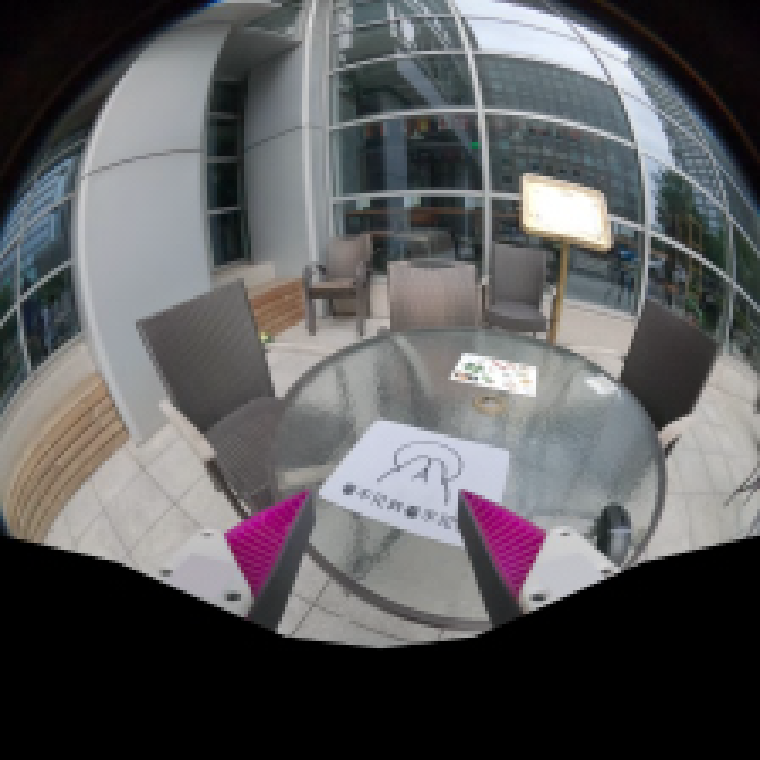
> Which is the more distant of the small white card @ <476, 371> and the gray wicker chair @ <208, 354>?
the gray wicker chair
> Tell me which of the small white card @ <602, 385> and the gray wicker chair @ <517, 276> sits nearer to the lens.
the small white card
